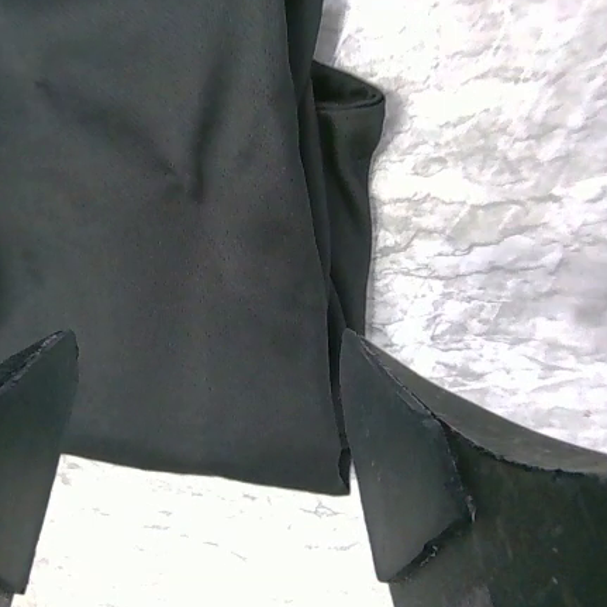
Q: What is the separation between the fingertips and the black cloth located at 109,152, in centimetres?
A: 9.0 cm
